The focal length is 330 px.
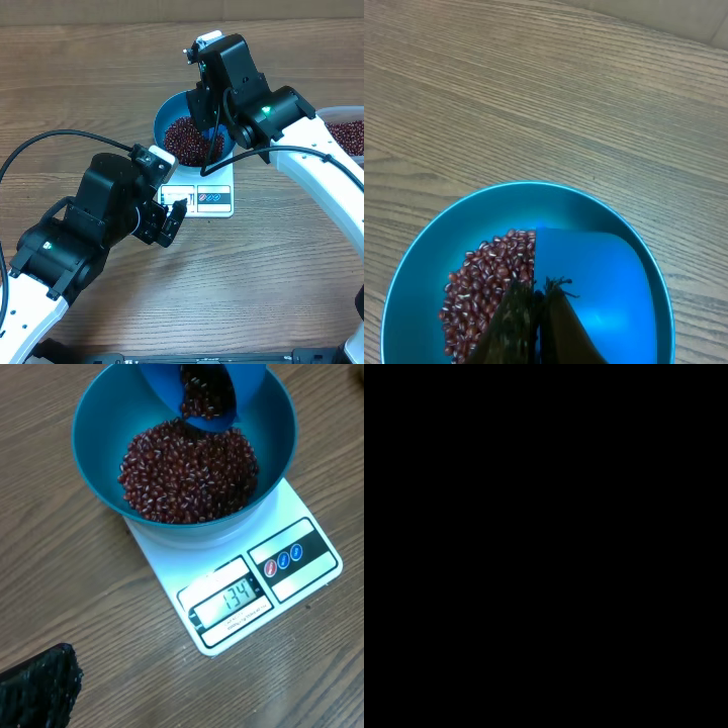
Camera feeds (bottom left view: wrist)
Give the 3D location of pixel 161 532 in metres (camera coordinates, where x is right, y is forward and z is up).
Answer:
(-0.015, 0.259, 0.010)

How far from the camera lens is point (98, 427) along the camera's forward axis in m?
0.28

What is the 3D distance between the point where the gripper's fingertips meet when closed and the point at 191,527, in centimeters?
14.0

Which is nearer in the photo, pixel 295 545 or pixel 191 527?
pixel 191 527

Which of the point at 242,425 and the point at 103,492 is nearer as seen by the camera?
the point at 103,492

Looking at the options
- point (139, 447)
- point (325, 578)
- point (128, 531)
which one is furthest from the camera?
point (128, 531)

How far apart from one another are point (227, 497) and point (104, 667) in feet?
0.59

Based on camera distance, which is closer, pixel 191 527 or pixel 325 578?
pixel 191 527

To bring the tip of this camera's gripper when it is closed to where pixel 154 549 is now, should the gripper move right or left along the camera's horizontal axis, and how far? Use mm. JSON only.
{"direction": "left", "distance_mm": 40}

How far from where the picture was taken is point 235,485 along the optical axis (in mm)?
283

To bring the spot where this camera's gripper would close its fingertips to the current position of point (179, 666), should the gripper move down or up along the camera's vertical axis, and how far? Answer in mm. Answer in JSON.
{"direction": "down", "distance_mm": 70}

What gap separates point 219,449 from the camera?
0.953ft

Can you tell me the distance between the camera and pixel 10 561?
34.4 centimetres

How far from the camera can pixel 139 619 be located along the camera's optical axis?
1.009 feet

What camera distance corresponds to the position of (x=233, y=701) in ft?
0.90

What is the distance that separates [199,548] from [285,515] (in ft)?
0.28

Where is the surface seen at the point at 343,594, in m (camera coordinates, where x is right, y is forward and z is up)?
(0.150, 0.286, -0.046)

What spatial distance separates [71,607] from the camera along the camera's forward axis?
1.050 ft

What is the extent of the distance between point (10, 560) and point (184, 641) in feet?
0.61

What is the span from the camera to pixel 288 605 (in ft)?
0.92

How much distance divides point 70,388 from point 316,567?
1.139ft

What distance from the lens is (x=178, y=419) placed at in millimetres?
314

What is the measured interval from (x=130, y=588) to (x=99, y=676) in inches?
3.07

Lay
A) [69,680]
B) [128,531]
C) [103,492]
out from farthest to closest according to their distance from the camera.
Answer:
[128,531], [103,492], [69,680]

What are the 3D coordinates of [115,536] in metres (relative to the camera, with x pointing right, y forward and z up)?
(-0.063, 0.338, 0.009)

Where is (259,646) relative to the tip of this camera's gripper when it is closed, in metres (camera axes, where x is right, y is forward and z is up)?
(0.053, 0.190, -0.055)

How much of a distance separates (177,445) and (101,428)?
0.205 feet
